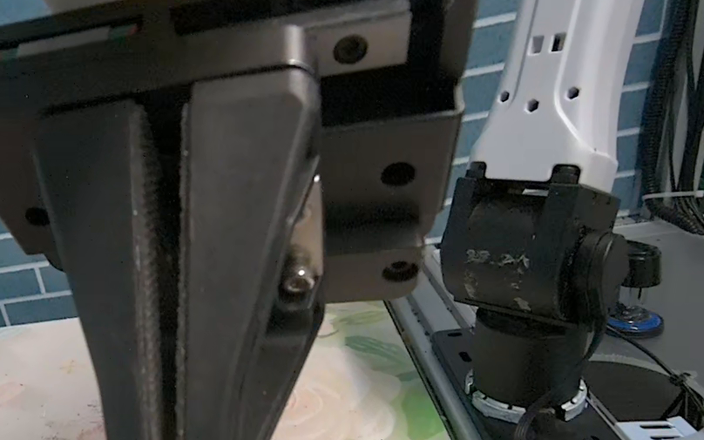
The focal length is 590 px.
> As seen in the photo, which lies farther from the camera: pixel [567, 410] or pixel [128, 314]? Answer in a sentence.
Of pixel [567, 410] and pixel [128, 314], the one farther from the camera is pixel [567, 410].
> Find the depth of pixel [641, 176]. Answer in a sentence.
In this image, the depth of pixel [641, 176] is roughly 740 millimeters.
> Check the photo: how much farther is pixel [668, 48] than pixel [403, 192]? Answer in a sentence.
The range offset of pixel [668, 48] beyond pixel [403, 192] is 577 millimeters.
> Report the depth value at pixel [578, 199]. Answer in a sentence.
The z-distance from the camera to pixel [578, 199] is 352 millimeters.
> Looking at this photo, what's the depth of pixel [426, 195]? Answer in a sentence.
Along the camera's viewing axis, pixel [426, 195] is 124 millimeters out.
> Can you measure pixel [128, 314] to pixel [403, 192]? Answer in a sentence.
The distance separating pixel [128, 314] and pixel [403, 192] is roughly 60 millimeters.
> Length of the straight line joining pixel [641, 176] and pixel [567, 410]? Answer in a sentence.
Measured point to point, pixel [641, 176] and pixel [567, 410] are 389 millimeters apart.
